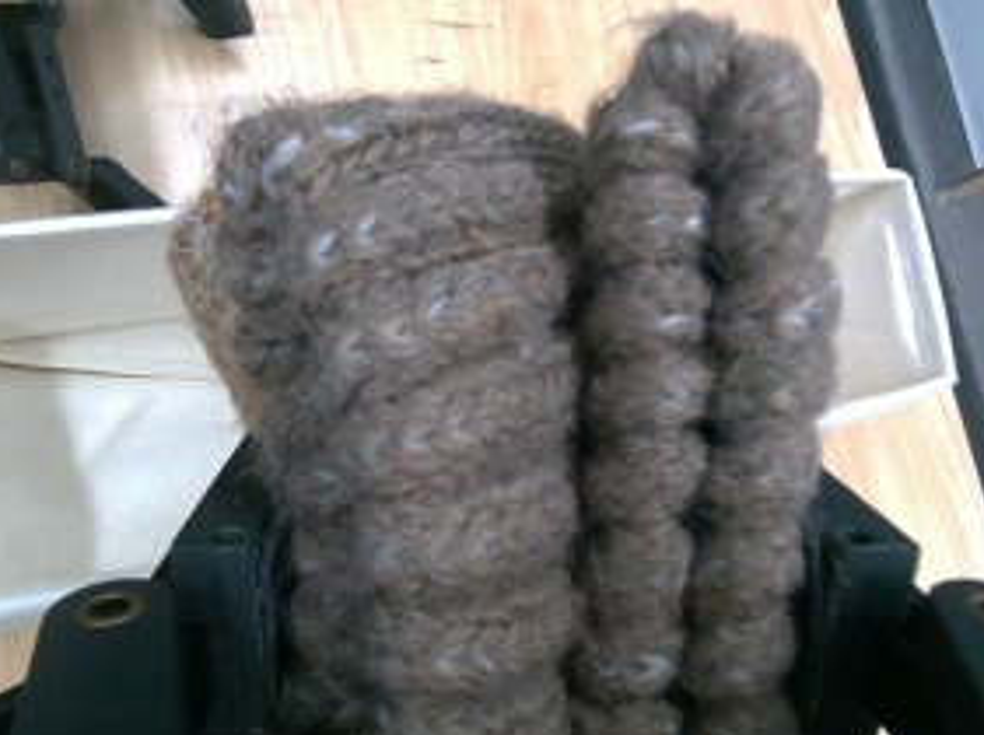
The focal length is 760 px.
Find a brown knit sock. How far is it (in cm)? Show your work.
Location: (709, 295)
Edges: (587, 424), (815, 428)
Apparent span = sqrt((815 - 587)^2 + (428 - 424)^2) = 228 px
Real span: about 2.1 cm
Depth = focal length * real span / apparent span = 760 * 2.1 / 228 = 7.0 cm
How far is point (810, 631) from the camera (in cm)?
7.4
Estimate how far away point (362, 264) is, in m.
0.07
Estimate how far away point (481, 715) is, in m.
0.07
